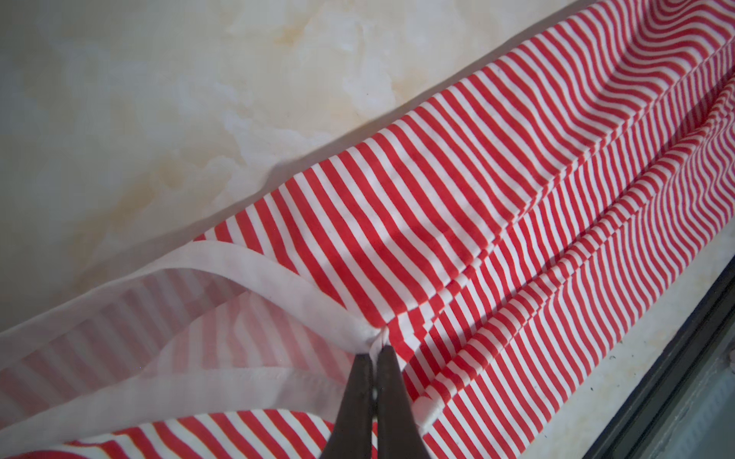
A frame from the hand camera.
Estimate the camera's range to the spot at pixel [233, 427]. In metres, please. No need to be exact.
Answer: Looks like 0.12 m.
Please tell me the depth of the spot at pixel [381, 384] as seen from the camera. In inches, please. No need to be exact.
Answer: 3 in.
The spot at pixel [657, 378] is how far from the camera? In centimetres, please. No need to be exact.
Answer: That's 24 cm.
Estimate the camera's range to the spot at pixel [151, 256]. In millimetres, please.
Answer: 109 mm from the camera.
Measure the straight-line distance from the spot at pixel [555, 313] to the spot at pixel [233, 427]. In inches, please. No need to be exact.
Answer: Just about 8 in.
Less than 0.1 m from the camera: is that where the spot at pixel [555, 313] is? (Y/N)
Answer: N
